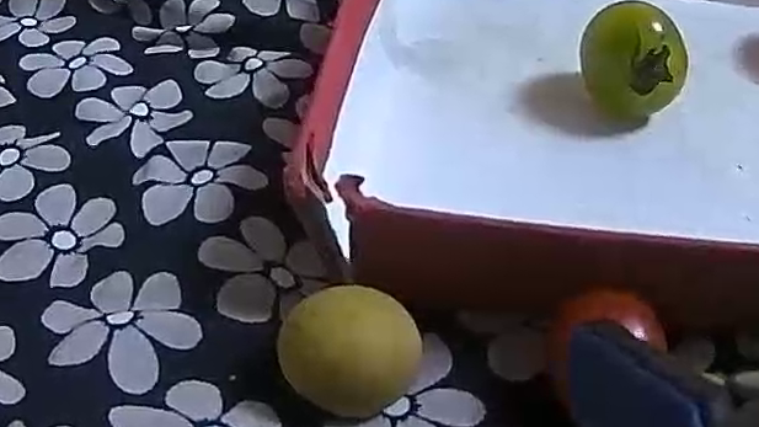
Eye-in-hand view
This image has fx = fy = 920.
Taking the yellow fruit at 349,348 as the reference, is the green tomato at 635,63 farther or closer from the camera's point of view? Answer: farther
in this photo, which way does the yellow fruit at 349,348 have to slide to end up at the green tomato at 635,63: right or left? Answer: right
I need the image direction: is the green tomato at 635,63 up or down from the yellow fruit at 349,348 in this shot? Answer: up
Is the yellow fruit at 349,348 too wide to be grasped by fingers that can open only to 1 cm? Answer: yes
